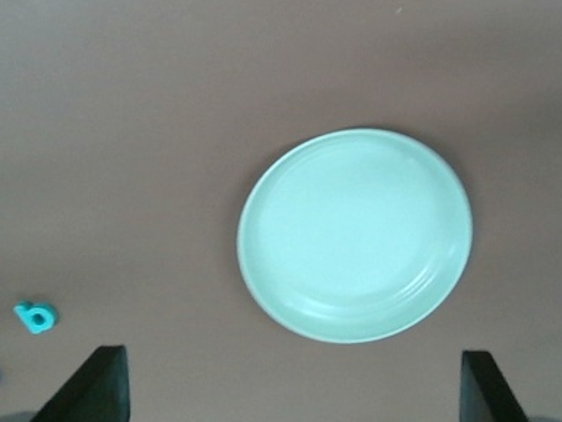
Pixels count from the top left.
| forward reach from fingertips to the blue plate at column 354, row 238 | 33.3 centimetres. |
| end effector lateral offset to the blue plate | 3.0 centimetres right. |
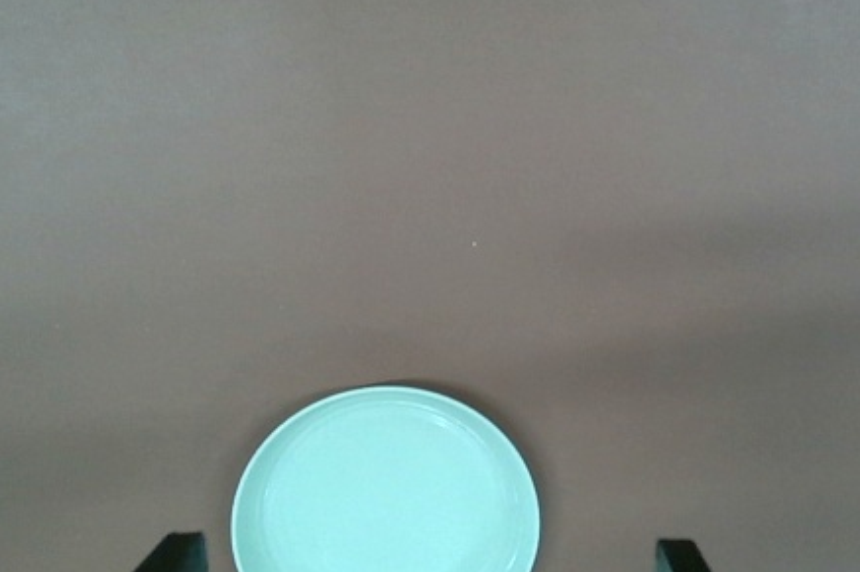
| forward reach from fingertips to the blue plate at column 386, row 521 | 33.4 centimetres. |
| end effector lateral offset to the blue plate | 5.5 centimetres left. |
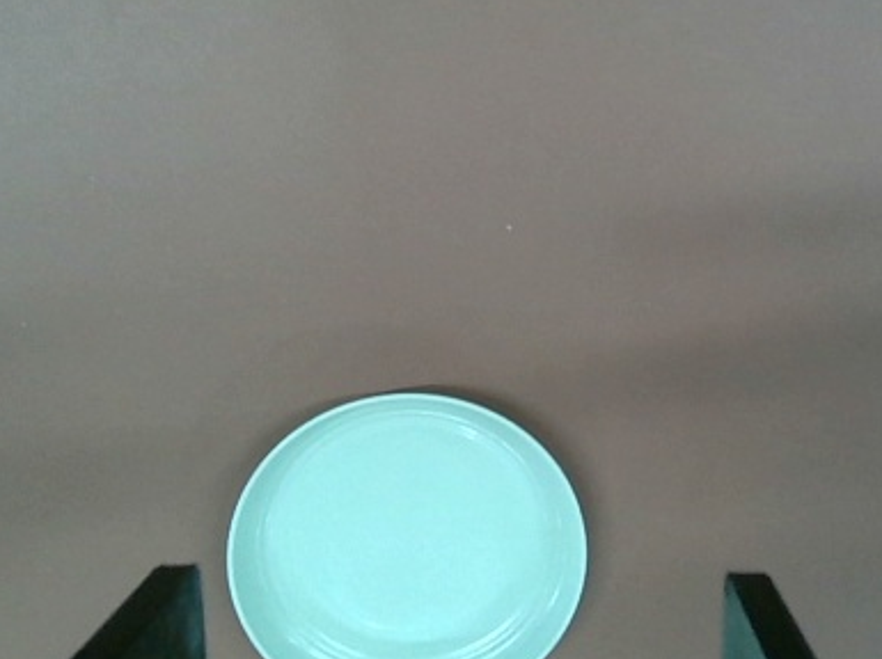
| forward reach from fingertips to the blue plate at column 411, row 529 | 33.3 centimetres. |
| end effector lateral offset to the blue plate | 5.4 centimetres left. |
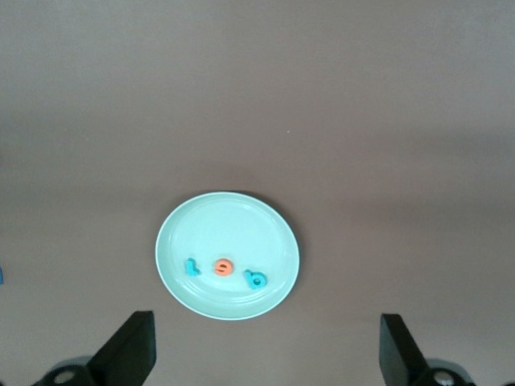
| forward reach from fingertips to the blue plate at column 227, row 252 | 38.1 centimetres. |
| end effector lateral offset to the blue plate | 8.5 centimetres left. |
